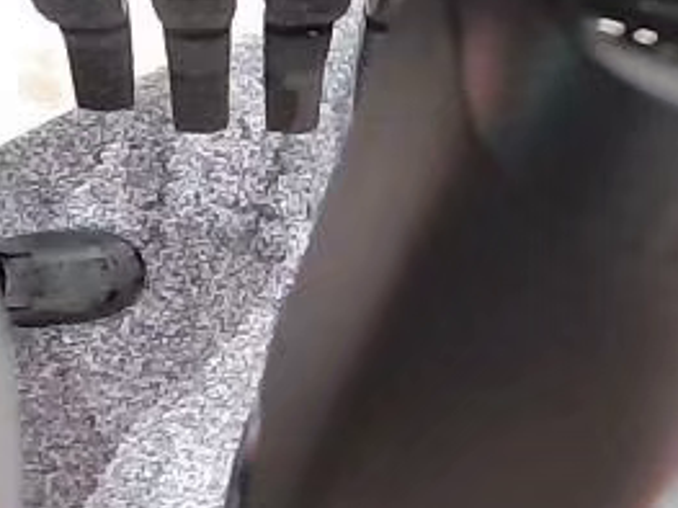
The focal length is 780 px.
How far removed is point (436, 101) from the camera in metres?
0.06

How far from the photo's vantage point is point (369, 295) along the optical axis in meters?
0.06

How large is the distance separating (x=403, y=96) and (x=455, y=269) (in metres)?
0.01

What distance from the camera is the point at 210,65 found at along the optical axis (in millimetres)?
162

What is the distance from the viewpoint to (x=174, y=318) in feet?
1.89

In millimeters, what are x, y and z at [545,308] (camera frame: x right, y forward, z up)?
(14, 59, -4)

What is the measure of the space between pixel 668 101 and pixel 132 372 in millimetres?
549

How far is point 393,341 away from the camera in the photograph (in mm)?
64

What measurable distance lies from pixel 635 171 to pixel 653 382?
1.8 cm

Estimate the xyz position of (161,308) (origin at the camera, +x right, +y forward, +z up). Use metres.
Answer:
(-0.131, 0.571, -0.040)

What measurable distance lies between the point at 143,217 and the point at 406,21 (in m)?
0.52

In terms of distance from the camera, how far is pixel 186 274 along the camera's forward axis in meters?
0.58

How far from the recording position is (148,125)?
560mm

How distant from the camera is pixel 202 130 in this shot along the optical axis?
187mm

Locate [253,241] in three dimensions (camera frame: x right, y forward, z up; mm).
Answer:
(-65, 597, 10)

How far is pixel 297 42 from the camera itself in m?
0.16

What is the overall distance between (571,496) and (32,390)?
1.748 feet

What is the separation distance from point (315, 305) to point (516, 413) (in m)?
0.02
